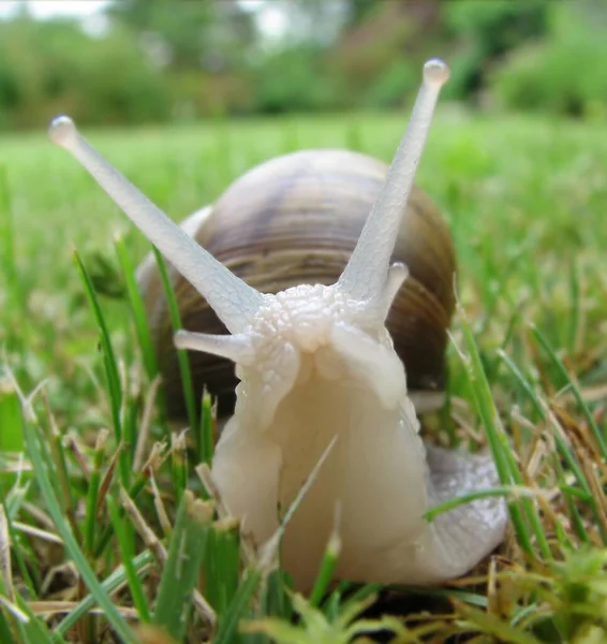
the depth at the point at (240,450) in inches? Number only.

4.7

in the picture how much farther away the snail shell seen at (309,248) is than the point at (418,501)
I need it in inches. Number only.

1.1

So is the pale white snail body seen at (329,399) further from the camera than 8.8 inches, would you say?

no

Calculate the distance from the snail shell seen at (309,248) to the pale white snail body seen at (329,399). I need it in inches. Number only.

1.2

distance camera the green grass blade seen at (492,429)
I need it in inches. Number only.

4.6

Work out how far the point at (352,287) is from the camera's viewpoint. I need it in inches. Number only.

5.0

